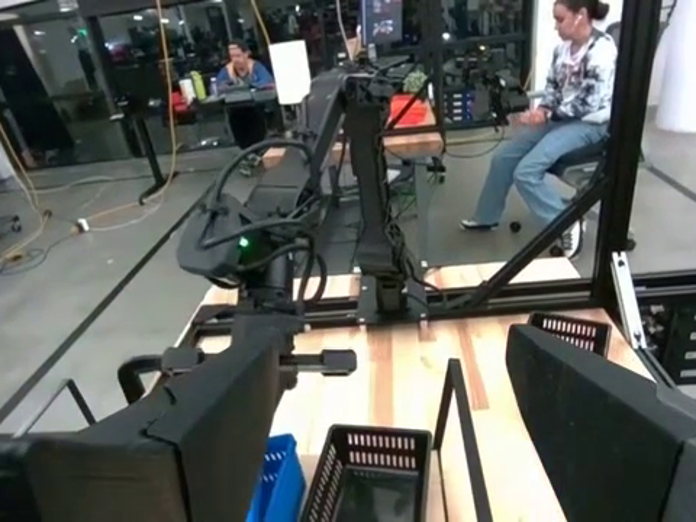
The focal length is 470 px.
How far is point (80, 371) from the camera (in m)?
2.220
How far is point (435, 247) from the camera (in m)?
2.802
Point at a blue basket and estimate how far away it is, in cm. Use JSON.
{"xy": [280, 490], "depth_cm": 47.7}
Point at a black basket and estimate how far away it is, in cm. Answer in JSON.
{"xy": [374, 463], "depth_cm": 52.5}
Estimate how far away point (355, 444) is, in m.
0.522
